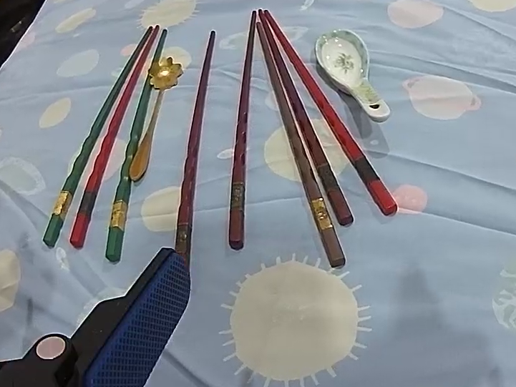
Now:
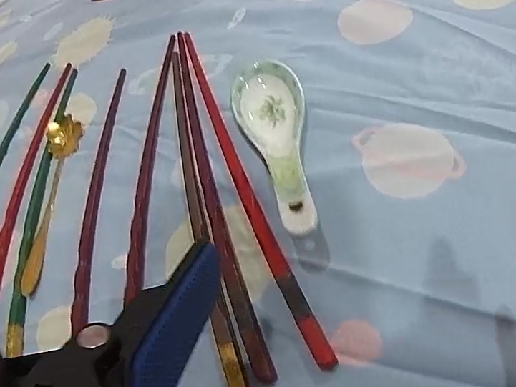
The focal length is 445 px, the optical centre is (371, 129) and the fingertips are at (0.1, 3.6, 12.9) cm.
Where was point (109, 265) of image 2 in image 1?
[215, 156]
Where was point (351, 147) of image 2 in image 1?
[401, 87]
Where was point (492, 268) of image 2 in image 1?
[501, 161]
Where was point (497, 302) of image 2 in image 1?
[504, 180]
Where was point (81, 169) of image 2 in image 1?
[182, 96]
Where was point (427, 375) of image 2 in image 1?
[459, 220]
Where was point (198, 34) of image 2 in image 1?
[276, 12]
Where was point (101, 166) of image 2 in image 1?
[203, 94]
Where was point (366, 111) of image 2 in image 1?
[411, 67]
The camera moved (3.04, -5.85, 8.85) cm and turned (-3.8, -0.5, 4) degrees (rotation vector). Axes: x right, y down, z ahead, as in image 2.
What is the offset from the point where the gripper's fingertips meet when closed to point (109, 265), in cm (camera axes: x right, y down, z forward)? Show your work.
Same point in image 1: (215, 156)
Lens distortion: too large to triangulate
Depth by eye ≈ 17.7 cm
Right of the camera ≈ -12.4 cm
Down from the camera ≈ 6.4 cm
Offset = (right, down, depth) - fingertips = (-12.4, 6.4, 17.7) - (0.1, 3.6, 12.9) = (-12.5, 2.8, 4.8) cm
If I closed now, would that point be between the fingertips? no
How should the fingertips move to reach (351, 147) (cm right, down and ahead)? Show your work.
Same point in image 1: (401, 87)
Lens distortion: small
Corrected for the turn = (401, 87) rotated by (3.8, 0.5, -4) degrees = (401, 55)
Parallax in y = 55 - 147 = -92 px
Pixels from centre = 55 - 129 = -74 px
Depth = (focal length · move down - pixels from centre · move ahead) / parallax = (445 · (-5.85) - (-74) · 8.85) / (-92) = (-2603.25 - (-654.9)) / (-92) = -1948.35 / (-92) = 21.2 cm
Right of the camera = (x - centre x) · depth / focal length = (351 - 371) · 21.2 / 445 = -1.0 cm
Down from the camera = (y - centre y) · depth / focal length = (147 - 129) · 21.2 / 445 = 0.9 cm
Offset = (right, down, depth) - fingertips = (-1.0, 0.9, 21.2) - (0.1, 3.6, 12.9) = (-1.1, -2.7, 8.3) cm
If I closed now, would that point be between the fingertips? no
